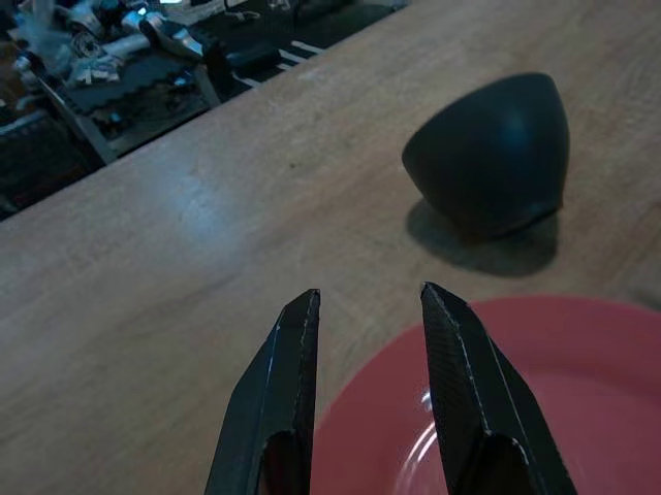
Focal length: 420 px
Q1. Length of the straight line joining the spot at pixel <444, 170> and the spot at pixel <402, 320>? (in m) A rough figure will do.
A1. It's about 0.08m.

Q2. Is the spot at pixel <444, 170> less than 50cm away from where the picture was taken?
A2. yes

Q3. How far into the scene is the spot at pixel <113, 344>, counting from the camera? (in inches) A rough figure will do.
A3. I'd say 10in.

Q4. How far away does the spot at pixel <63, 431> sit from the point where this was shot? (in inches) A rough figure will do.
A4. The spot at pixel <63, 431> sits about 9in away.

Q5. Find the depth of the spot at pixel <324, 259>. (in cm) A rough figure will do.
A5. I'd say 27cm.

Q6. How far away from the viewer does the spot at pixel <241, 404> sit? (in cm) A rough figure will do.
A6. 7cm from the camera.

